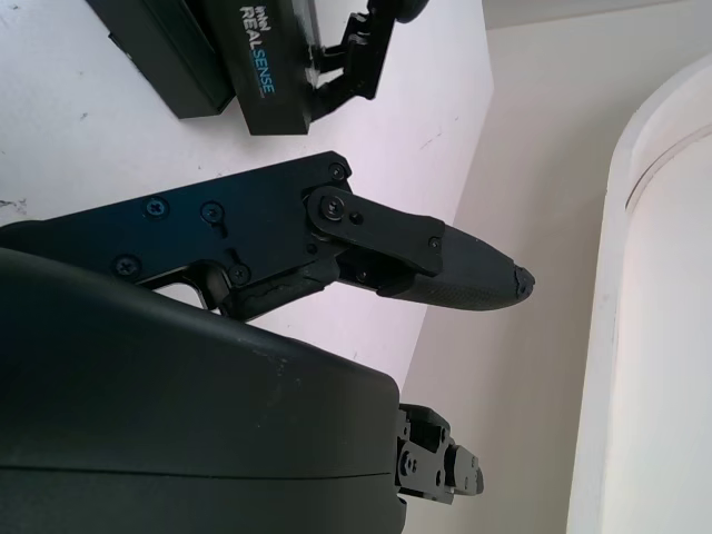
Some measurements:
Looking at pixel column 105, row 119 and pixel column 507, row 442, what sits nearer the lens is pixel column 105, row 119.
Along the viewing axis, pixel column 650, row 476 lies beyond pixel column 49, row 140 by 31.2 cm.
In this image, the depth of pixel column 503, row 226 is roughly 77.9 cm.
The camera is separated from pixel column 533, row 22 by 102.3 cm.
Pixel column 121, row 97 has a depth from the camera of 24.8 cm.
